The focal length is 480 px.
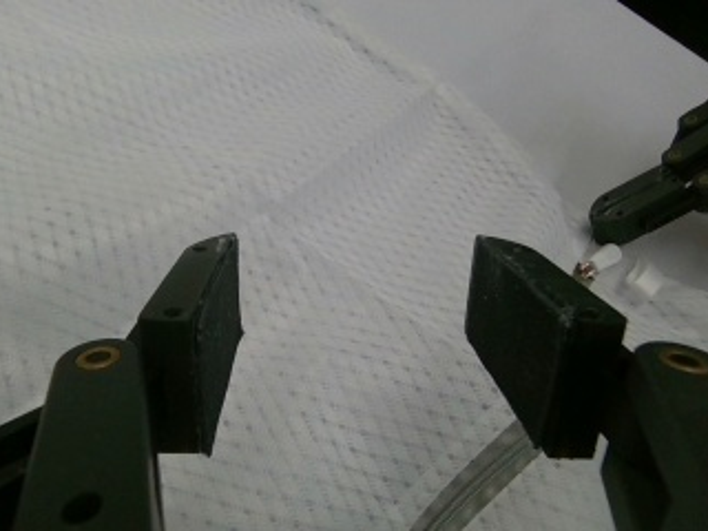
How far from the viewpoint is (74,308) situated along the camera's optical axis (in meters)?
0.154

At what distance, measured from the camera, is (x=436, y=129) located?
0.267 meters

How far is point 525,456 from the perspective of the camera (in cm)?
18.9

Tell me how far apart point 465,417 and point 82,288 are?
14.8 cm

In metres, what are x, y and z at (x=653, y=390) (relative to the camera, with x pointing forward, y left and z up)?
(0.068, -0.040, -0.017)

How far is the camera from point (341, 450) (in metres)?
0.165

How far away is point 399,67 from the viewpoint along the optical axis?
0.281 meters

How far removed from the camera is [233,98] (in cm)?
22.3

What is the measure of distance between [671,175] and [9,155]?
11.42 inches

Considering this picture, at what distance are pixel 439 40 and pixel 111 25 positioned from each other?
0.192 metres

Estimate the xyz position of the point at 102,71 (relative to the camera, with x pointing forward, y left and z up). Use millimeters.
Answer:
(203, 112, 87)

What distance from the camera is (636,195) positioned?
0.804ft

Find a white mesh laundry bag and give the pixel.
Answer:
(60,144)

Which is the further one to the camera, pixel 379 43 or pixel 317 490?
pixel 379 43

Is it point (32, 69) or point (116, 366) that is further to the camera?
point (32, 69)

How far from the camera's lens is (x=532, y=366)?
0.281 ft

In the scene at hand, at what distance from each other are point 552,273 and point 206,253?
0.218ft

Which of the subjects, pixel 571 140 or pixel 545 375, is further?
pixel 571 140
